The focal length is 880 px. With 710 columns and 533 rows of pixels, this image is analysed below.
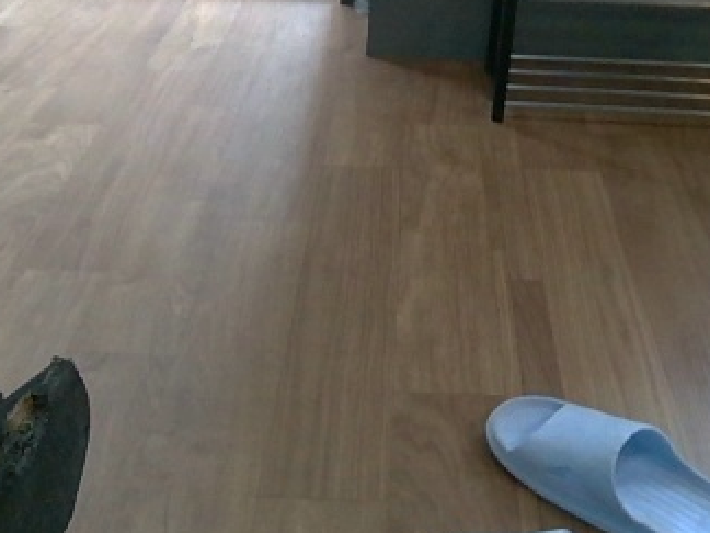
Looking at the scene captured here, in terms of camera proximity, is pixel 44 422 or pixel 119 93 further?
pixel 119 93

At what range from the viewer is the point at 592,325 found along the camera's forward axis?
0.889 m

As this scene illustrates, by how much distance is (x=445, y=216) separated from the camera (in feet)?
3.448

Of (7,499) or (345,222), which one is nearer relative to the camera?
(7,499)

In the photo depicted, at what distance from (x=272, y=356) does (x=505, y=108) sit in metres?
0.592

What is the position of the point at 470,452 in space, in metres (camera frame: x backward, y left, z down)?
(-0.753, -0.097, 0.157)

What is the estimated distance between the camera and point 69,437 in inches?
3.76

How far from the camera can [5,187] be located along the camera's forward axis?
3.643 ft

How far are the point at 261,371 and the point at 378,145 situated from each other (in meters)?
0.466

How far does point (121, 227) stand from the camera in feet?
3.403

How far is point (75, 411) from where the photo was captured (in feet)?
0.319

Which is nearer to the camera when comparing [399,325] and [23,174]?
[399,325]

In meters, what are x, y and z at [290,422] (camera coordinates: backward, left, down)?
(-0.785, 0.057, 0.137)

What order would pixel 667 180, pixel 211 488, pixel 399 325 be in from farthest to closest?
pixel 667 180 > pixel 399 325 > pixel 211 488

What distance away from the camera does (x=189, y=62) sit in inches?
56.83

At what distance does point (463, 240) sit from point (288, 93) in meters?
0.462

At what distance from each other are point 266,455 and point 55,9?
1226 mm

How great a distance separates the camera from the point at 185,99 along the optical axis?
1.323 metres

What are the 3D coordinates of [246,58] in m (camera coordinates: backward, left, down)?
(-1.452, 0.182, -0.350)

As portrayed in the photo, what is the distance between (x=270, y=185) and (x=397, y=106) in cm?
28.5

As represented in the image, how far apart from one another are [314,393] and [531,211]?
1.301 ft

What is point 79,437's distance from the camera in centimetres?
10.0

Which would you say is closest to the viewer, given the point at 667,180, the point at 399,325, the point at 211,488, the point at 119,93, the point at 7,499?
the point at 7,499
